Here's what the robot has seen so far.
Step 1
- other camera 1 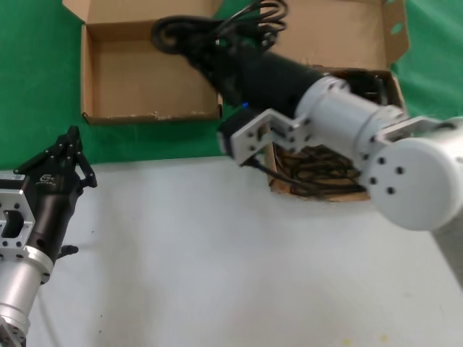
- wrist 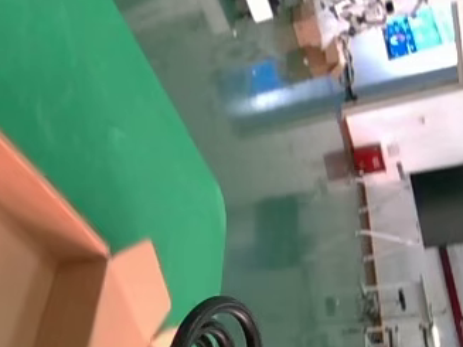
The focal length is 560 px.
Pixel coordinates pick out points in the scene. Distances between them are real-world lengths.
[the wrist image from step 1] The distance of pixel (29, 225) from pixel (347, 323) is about 186.4 inches.
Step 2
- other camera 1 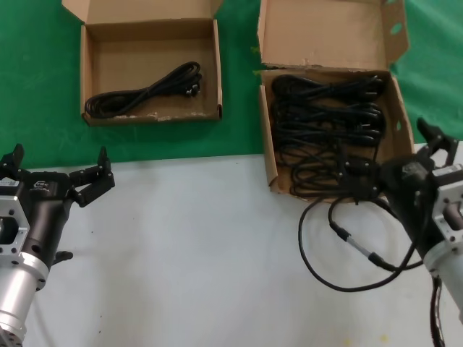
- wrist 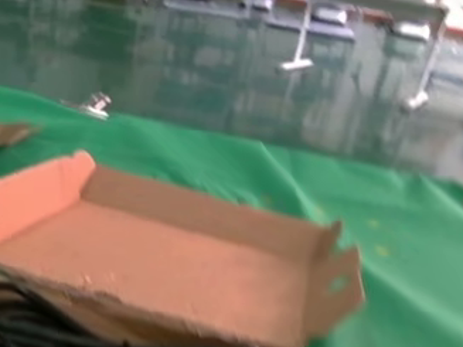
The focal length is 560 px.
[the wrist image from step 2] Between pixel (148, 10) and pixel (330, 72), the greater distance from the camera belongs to pixel (148, 10).
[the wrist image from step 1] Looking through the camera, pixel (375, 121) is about 238.0 inches away.
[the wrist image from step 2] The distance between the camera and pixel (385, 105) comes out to 127.2 inches.
